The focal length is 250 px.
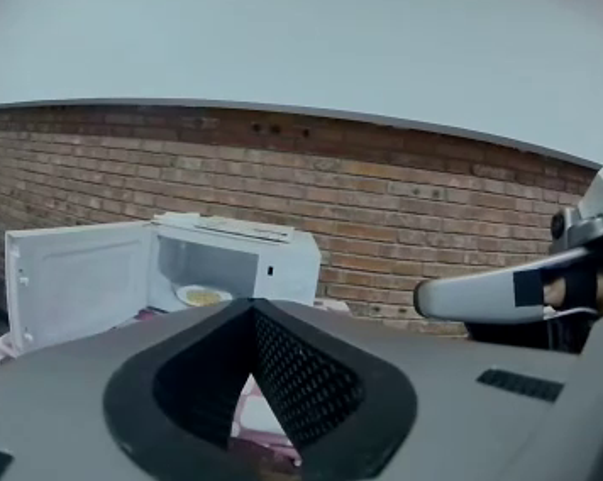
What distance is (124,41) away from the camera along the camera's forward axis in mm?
676

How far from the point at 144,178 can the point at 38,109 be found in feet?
3.008

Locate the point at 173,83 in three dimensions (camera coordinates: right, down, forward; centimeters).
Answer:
(-45.9, -56.0, 72.9)

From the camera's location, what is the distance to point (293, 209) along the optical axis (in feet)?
3.154

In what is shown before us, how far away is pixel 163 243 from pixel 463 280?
691mm

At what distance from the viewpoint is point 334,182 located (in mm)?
949

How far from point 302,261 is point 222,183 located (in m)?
0.532

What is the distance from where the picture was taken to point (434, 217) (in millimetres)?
984

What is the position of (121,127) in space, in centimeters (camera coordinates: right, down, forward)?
(-80.4, -47.3, 87.9)

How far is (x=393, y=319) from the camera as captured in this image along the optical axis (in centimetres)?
104.8

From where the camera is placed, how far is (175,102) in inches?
30.58

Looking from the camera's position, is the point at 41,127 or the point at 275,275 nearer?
the point at 275,275

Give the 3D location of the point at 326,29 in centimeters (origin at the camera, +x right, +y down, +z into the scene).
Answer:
(12.1, -72.2, 70.6)

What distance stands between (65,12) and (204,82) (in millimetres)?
1047

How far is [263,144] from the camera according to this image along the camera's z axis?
0.916m

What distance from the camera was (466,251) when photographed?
39.90 inches

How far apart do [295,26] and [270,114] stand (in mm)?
348

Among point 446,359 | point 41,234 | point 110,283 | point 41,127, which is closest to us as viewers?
point 446,359

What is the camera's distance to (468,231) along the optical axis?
0.999 m

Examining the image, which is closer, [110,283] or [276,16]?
[110,283]

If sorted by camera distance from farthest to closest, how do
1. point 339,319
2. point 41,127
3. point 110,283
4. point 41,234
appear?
1. point 41,127
2. point 110,283
3. point 41,234
4. point 339,319

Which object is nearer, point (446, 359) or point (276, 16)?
point (446, 359)

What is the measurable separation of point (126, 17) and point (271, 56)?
72.9 centimetres
